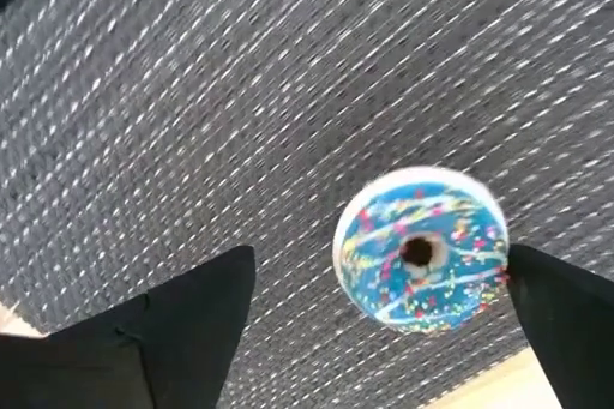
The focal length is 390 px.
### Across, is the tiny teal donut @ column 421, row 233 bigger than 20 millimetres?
yep

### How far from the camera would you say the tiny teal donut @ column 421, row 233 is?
Maybe 101 millimetres.

